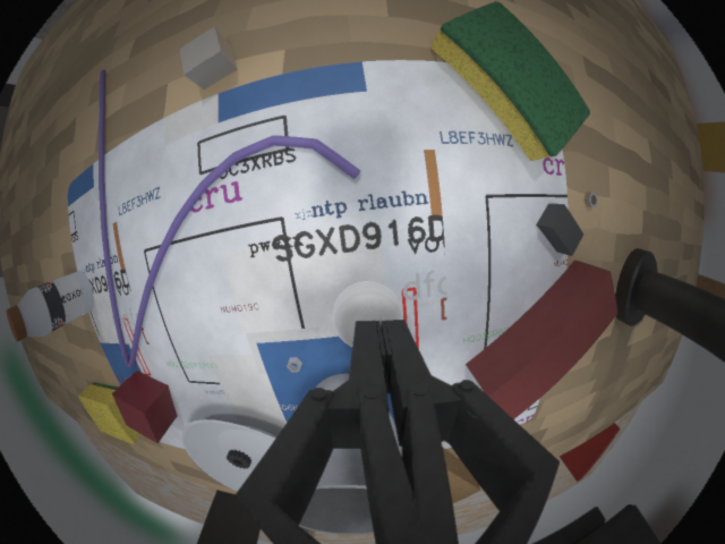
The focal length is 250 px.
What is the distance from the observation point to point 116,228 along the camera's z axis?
13.9cm

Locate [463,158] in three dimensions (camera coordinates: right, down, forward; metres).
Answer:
(0.065, -0.073, 0.141)

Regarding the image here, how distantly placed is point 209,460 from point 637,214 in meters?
0.552

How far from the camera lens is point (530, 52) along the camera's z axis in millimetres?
95

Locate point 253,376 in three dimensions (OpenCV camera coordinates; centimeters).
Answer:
(-8.6, 8.3, 17.4)

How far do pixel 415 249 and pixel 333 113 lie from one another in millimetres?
100

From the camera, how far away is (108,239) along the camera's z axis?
0.139 metres

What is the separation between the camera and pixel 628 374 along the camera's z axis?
21.4cm

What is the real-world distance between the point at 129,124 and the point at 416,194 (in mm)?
244

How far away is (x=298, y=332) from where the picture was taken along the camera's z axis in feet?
0.542

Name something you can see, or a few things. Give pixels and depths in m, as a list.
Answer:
- nut (293, 367): 0.170 m
- plate (219, 443): 0.192 m
- cube (207, 59): 0.093 m
- block (546, 339): 0.134 m
- sponge (513, 77): 0.101 m
- ball (364, 307): 0.124 m

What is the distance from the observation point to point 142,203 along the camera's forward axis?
13.7cm

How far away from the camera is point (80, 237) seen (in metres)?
0.137

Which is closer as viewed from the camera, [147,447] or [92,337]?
[92,337]

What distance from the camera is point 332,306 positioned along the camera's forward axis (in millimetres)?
161

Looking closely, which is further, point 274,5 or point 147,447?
point 147,447

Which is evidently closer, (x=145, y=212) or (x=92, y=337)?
(x=145, y=212)

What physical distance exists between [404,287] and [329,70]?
151 millimetres
